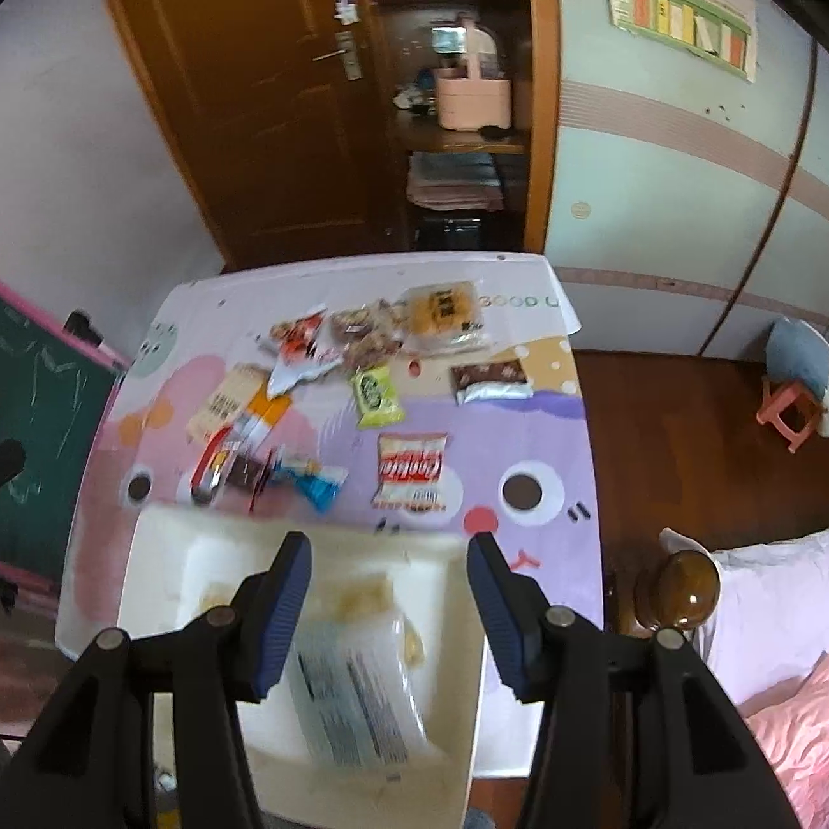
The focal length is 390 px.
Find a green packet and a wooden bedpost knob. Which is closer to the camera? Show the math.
Green packet: pixel (378, 401), depth ≈ 41.2 cm
Wooden bedpost knob: pixel (675, 594), depth ≈ 37.1 cm
Depths: 37.1 < 41.2
Answer: wooden bedpost knob
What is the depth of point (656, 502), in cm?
95.8
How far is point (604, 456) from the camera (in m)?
1.054
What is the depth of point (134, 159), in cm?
89.9
